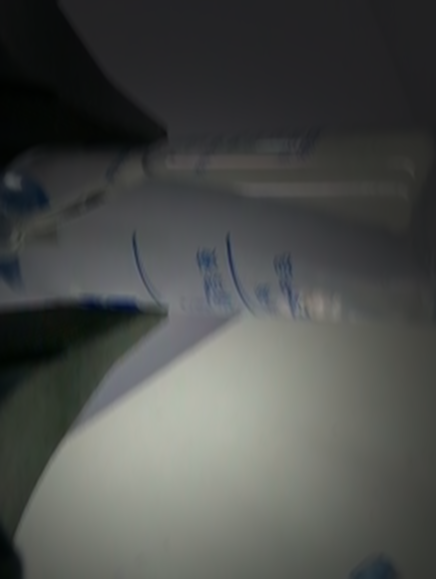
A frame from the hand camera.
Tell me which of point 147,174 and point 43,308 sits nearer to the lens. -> point 147,174
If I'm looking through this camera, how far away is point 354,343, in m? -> 0.657
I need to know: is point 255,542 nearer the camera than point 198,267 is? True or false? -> False.
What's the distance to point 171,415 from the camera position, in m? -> 0.708
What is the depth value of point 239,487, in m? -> 0.556
